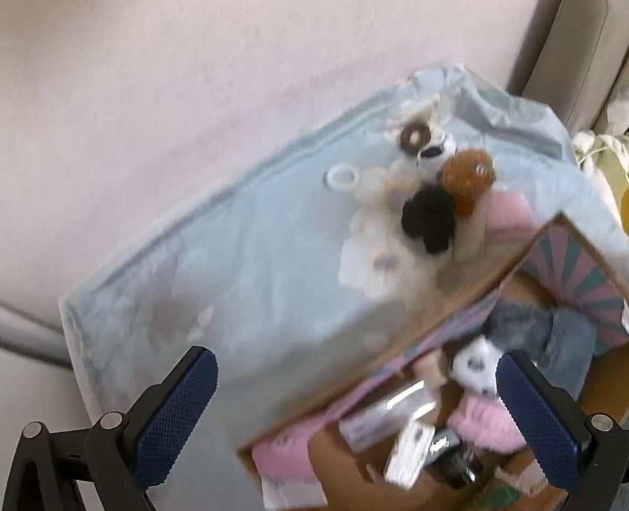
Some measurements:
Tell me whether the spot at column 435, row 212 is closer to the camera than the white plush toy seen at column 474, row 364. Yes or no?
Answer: No
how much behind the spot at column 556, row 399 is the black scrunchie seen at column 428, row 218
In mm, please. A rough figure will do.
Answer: Approximately 255 millimeters
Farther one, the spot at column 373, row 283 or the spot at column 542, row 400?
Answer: The spot at column 373, row 283
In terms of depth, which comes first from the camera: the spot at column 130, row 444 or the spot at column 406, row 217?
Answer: The spot at column 130, row 444
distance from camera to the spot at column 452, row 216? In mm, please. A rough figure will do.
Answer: Approximately 314 millimeters
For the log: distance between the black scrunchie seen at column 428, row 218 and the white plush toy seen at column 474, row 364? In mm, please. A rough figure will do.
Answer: Approximately 158 millimeters
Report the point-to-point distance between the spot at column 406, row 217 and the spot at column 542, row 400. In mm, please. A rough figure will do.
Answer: Approximately 274 millimeters
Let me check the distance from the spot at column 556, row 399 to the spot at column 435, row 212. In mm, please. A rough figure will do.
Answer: Approximately 276 millimeters
